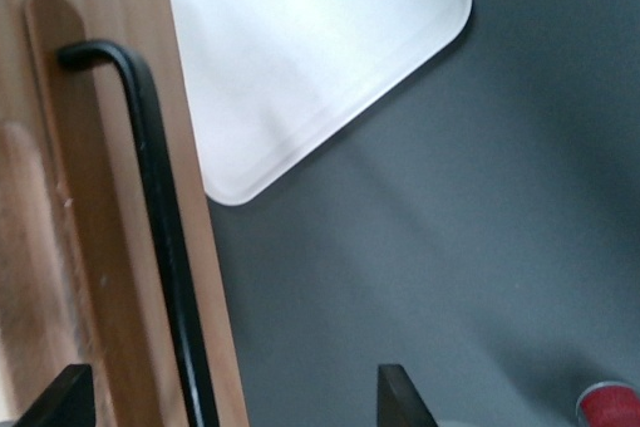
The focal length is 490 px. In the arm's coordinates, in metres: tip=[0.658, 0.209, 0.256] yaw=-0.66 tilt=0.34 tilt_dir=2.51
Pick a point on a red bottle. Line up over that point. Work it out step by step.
Red bottle: at (619, 421)
Where the gripper would land: (359, 226)
Offset right in the image ≈ 0.183 m
Offset up in the image ≈ -0.120 m
Image right, in the arm's axes = (cos(yaw), sin(yaw)) = (cos(-0.66), sin(-0.66)) = (0.790, -0.613)
Image up, in the arm's axes = (-sin(yaw), cos(yaw)) = (0.613, 0.790)
Move = offset right · image right + offset up · image up = 0.183 · (0.790, -0.613) + (-0.120) · (0.613, 0.790) = (0.071, -0.207) m
New position = tip + move = (0.658, 0.209) + (0.071, -0.207) = (0.729, 0.002) m
Distance to move = √(0.071² + (-0.207)²) = 0.219 m
Lined up already (within 0.02 m)? 0.219 ≥ 0.02, so no
